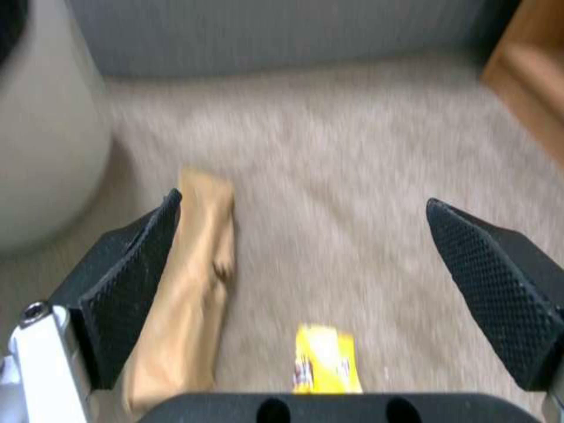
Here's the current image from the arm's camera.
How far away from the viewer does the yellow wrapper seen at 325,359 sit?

approximately 25.8 cm

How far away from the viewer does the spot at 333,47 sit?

approximately 51.4 cm

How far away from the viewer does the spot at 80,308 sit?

approximately 6.8 cm

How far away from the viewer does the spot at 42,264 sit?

approximately 30.6 cm

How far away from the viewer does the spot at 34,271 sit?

approximately 30.1 cm

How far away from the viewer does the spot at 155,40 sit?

approximately 42.3 cm

